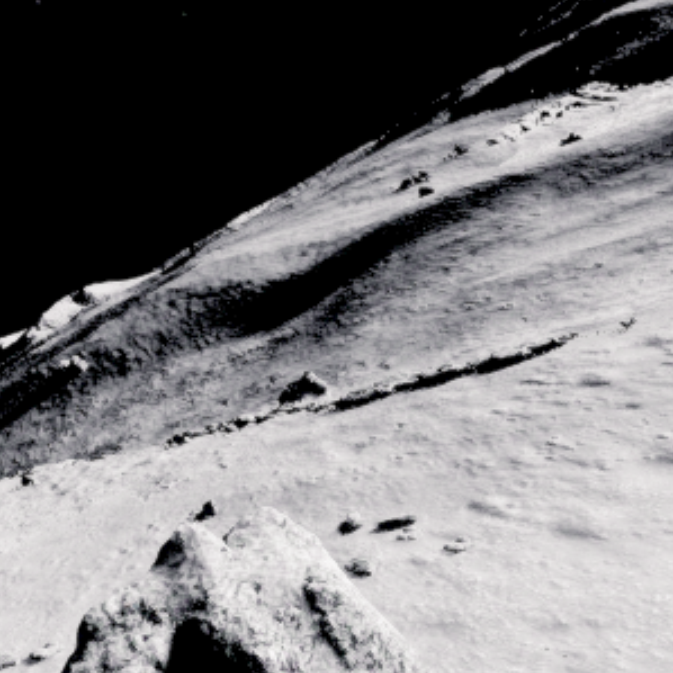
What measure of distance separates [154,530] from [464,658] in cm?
1067

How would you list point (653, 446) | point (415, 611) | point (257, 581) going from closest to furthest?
point (257, 581)
point (415, 611)
point (653, 446)

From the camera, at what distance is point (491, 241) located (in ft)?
231

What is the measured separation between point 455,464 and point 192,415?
58.3 m

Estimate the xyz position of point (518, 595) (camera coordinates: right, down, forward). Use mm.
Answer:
(2515, 3596, 11079)

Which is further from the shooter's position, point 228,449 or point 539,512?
point 228,449

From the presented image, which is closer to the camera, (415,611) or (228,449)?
(415,611)

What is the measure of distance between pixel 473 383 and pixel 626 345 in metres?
4.59

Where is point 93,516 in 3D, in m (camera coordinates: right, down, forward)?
(-7.30, 5.27, 21.57)

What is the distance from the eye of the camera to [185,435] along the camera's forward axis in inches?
1348

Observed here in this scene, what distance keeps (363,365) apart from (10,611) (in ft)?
122

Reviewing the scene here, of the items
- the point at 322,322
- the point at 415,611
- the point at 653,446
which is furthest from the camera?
the point at 322,322

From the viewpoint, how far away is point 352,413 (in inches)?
993

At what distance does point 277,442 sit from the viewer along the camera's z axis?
2441 centimetres

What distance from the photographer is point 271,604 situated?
309 inches

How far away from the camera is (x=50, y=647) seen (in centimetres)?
1224

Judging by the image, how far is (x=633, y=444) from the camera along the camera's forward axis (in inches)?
622

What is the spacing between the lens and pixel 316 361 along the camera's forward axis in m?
62.8

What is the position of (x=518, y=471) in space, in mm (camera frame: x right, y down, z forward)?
(3759, 2752, 16166)

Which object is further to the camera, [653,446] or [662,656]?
[653,446]

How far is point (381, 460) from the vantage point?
62.5 ft

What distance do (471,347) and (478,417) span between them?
72.3ft

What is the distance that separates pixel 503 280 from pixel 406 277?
69.7 ft
